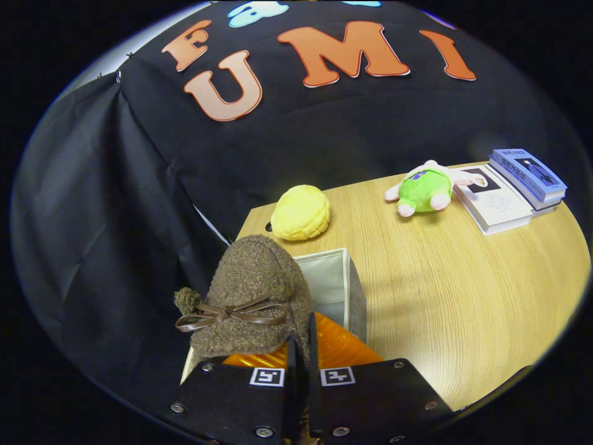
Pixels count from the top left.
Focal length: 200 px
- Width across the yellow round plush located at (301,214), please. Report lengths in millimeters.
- 139 millimeters
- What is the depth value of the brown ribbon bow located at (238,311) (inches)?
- 4.6 inches
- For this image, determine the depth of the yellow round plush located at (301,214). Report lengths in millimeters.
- 472 millimeters
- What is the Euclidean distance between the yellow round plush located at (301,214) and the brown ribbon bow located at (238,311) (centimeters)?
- 37.3 centimeters
